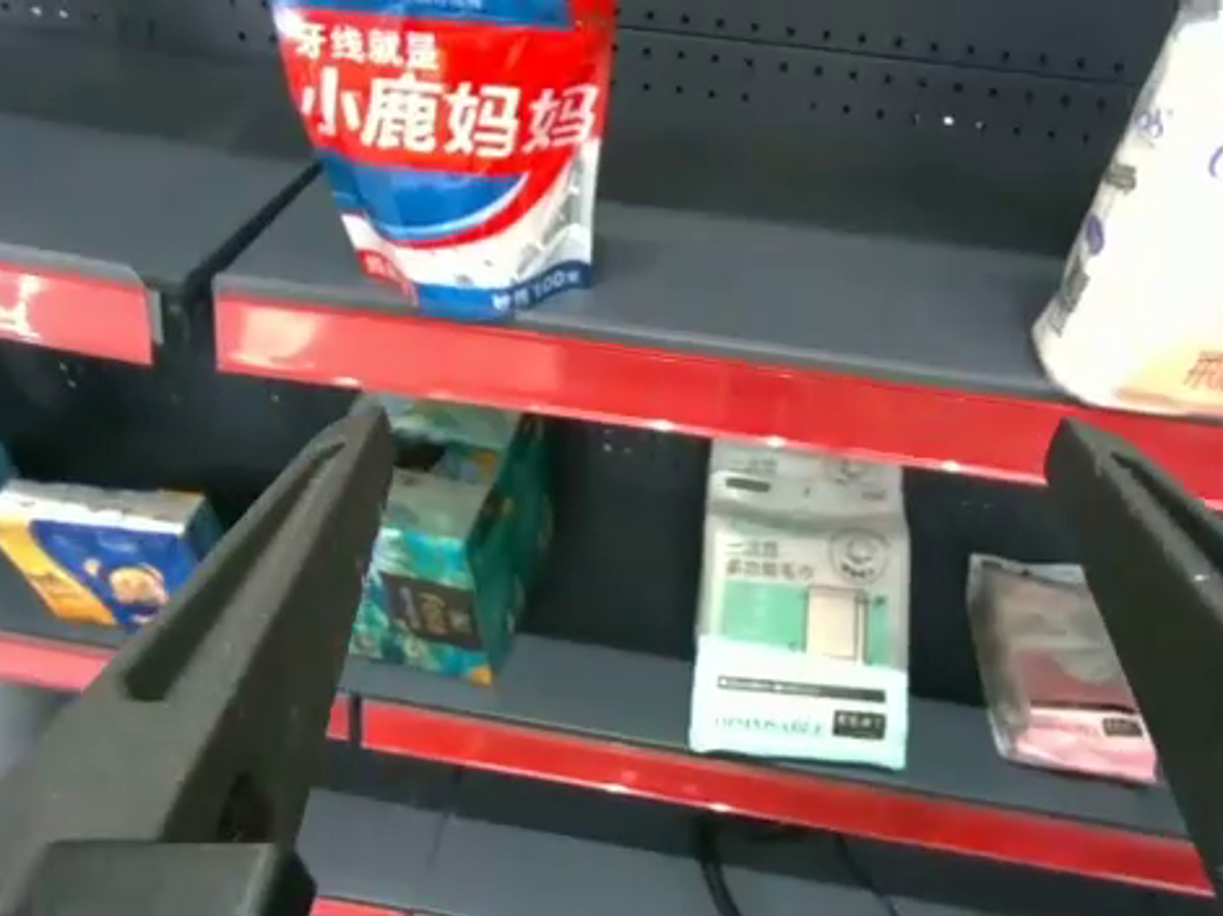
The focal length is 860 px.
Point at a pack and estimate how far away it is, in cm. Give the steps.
Position in the image: (446, 89)
Edge pixels: (318, 160), (597, 160)
Span in pixels = 597 - 318 = 279 px
Actual span ≈ 12.2 cm
Distance = focal length * actual span / span in pixels = 860 * 12.2 / 279 = 37.6 cm
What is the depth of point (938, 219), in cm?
51.7
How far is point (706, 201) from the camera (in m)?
0.509
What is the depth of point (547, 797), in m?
0.941
